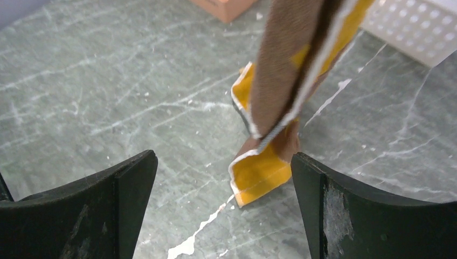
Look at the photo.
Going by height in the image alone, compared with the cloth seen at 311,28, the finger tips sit lower.
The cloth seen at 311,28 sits 5 in from the camera.
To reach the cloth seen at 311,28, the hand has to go right.
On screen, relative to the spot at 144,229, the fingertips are higher.
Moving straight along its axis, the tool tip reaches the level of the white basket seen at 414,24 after 8 in.
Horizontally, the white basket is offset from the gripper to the right.
